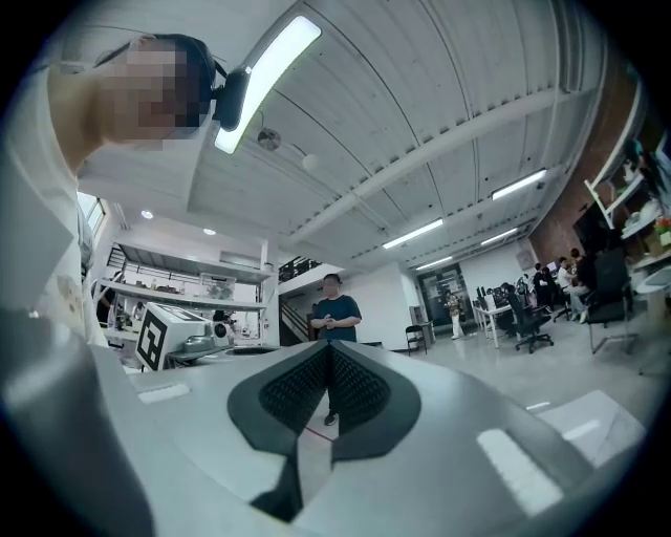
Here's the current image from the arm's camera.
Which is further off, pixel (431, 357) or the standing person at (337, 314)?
Pixel (431, 357).
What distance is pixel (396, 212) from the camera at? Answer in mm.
Around 2808 mm.
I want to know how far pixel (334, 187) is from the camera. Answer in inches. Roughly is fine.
Around 84 in.
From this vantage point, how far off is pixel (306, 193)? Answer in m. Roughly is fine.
Around 2.19 m.
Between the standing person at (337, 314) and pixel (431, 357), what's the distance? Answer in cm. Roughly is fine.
Around 296 cm.
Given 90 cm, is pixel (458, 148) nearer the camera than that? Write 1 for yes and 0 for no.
0
